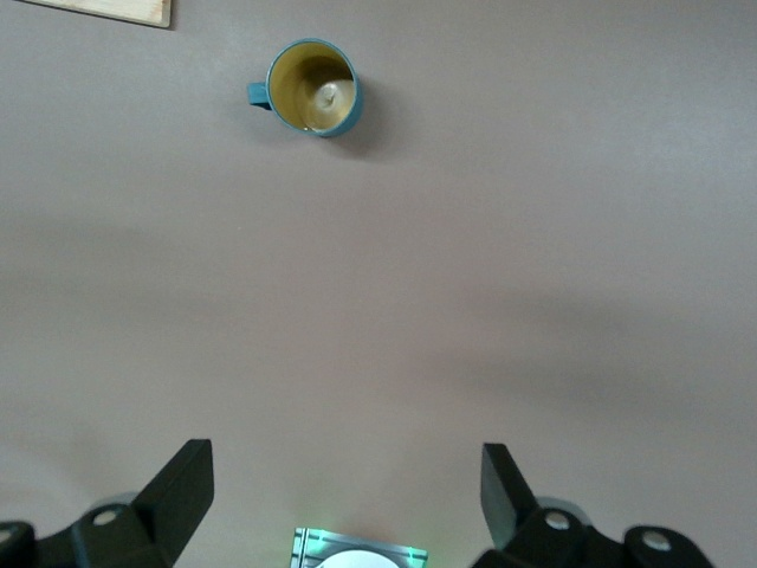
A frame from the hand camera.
**Should the TCP slide left or right to align with the handle near <256, 89>? Answer in JSON.**
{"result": "left"}

**distance left right from fingers to the cup near <311, 88>? [metres] Answer in JSON. Count right as positive.**
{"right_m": -0.062}

**please estimate depth for the handle near <256, 89>
[metres] Answer in JSON.**
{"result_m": 0.430}

**Gripper vs the cup near <311, 88> in the camera picture: move up or move down to point straight at it? Answer in JSON.**
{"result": "up"}

